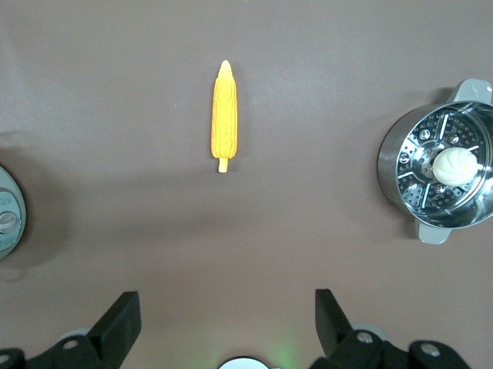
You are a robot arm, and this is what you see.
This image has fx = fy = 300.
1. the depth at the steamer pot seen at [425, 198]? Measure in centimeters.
The depth is 61.3 cm.
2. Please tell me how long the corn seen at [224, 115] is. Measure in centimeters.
Maybe 20.7 cm.
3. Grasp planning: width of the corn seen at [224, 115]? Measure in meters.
It measures about 0.049 m.
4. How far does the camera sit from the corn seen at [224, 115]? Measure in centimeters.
The corn seen at [224, 115] sits about 54.6 cm away.
